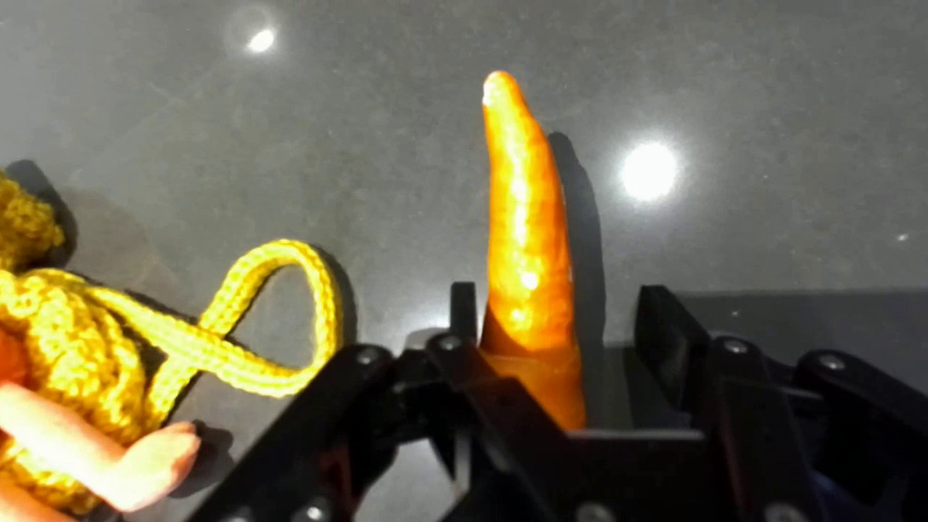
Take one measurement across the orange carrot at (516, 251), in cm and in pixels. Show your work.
Physical span: about 2.5 cm
Edges: (488, 254), (569, 247)
Apparent span = sqrt((569 - 488)^2 + (254 - 247)^2) = 81 px
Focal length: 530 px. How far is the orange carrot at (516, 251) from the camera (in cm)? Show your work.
Distance from the camera = focal length * physical span / apparent span = 530 * 2.5 / 81 = 16.4 cm
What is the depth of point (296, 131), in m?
0.245
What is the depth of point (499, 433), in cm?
8.7
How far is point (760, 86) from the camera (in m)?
0.200
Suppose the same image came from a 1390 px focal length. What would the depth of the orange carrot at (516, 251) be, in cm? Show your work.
Distance from the camera = focal length * physical span / apparent span = 1390 * 2.5 / 81 = 42.9 cm
